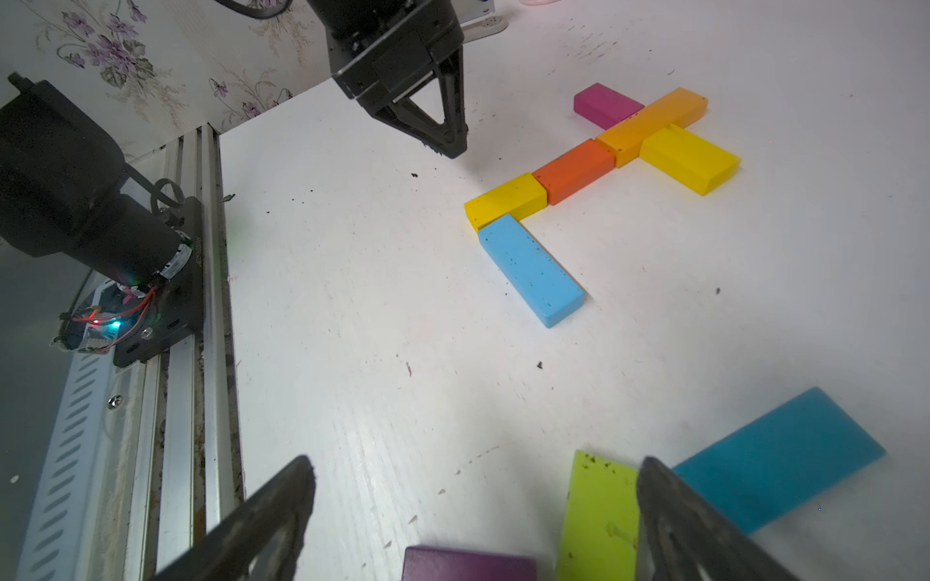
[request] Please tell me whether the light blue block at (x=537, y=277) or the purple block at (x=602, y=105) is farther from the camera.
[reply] purple block
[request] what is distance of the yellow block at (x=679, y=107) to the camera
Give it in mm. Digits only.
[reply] 270
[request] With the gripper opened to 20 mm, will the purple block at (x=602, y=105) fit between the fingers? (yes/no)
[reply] No.
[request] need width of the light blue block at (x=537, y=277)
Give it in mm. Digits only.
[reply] 32
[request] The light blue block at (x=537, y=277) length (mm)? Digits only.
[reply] 86
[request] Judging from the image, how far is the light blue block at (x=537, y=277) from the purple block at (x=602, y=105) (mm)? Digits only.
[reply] 185
